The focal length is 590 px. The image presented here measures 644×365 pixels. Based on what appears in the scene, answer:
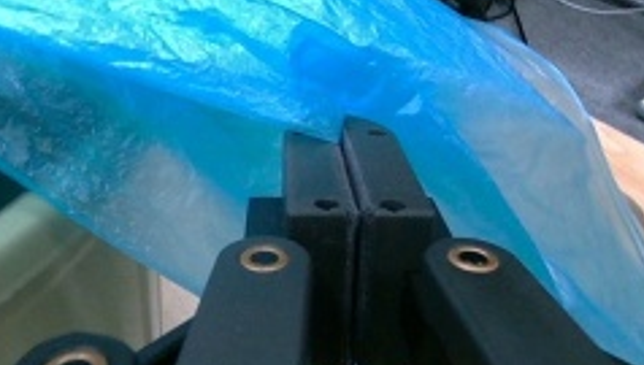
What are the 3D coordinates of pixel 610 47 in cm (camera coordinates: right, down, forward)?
(81.3, -38.7, 170.5)

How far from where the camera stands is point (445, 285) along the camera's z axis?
6.7 centimetres

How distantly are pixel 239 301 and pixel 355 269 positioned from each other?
0.076ft

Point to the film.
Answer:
(112, 20)

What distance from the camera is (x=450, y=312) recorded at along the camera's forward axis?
0.064m

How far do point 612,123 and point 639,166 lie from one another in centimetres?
114.7

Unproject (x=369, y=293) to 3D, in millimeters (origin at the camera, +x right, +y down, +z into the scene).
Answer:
(6, 14, 80)

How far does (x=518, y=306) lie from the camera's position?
0.064 metres

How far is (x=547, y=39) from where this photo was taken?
1705 mm

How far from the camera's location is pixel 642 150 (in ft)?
1.422

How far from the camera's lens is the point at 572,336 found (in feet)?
0.194

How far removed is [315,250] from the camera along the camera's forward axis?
7.8cm

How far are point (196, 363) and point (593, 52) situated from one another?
1834 millimetres

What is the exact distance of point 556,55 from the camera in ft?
5.430
